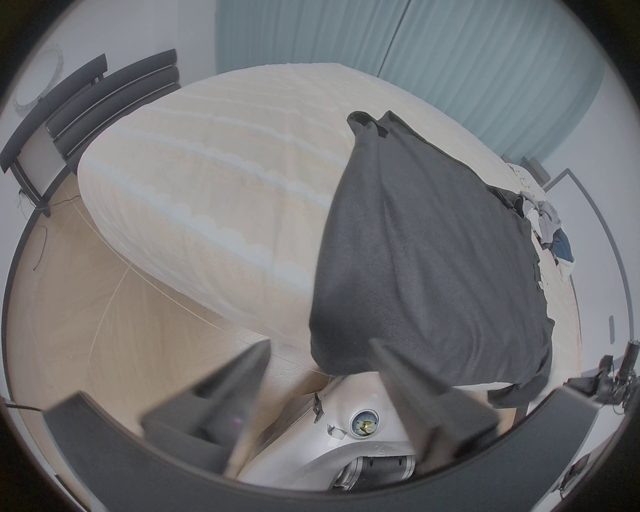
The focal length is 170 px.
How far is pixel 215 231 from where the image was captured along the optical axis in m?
0.123

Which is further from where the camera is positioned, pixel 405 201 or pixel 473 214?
pixel 473 214

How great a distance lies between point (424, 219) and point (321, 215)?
0.117 meters

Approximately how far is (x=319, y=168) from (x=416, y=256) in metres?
0.134

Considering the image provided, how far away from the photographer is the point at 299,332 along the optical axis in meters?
0.137

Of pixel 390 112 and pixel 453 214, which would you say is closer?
pixel 453 214

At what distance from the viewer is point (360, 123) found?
0.796ft

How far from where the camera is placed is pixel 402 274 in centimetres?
13.6

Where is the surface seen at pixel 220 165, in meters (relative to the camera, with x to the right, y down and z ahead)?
(-0.100, -0.091, 0.149)

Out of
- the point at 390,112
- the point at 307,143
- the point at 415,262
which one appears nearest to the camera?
the point at 415,262

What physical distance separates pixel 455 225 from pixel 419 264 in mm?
106

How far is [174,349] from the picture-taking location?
37.3 cm

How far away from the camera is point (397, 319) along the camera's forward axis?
121 millimetres

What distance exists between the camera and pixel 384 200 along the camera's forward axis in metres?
0.168

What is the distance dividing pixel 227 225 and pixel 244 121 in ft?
0.592

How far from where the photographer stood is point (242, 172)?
151mm

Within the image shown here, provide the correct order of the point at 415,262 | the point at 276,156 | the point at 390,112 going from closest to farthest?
the point at 415,262
the point at 276,156
the point at 390,112

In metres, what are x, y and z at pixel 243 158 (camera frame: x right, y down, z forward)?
(-0.080, -0.103, 0.159)

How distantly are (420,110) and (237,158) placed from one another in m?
0.767

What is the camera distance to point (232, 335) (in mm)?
454

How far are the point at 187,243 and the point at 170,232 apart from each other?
21 mm

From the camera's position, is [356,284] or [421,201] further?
[421,201]

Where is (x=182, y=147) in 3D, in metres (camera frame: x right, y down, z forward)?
(-0.161, -0.127, 0.149)
